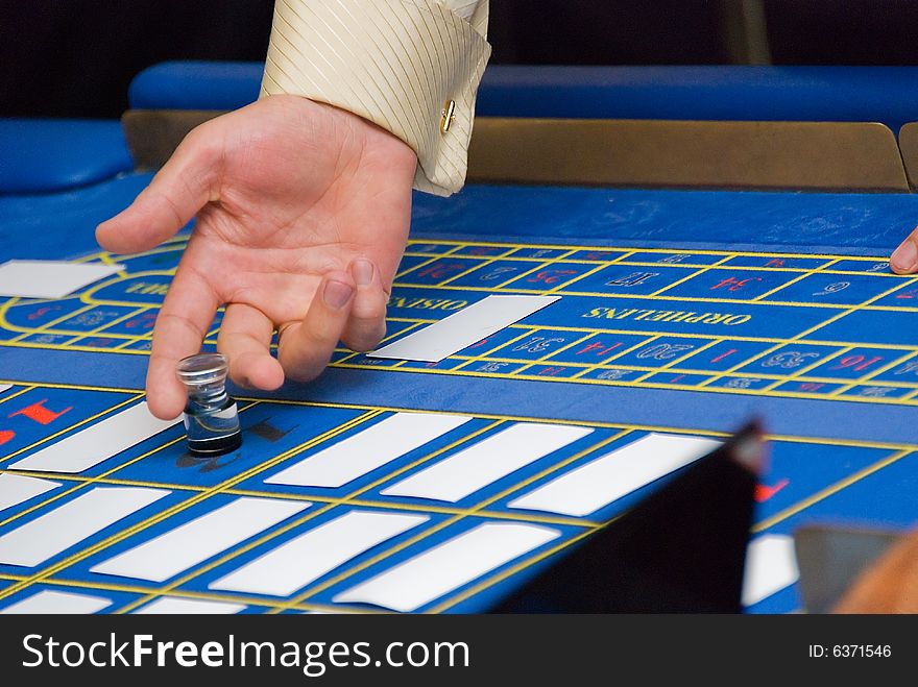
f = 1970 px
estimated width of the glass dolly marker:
26 millimeters
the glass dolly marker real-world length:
53 millimeters
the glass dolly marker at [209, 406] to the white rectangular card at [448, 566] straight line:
184 millimeters
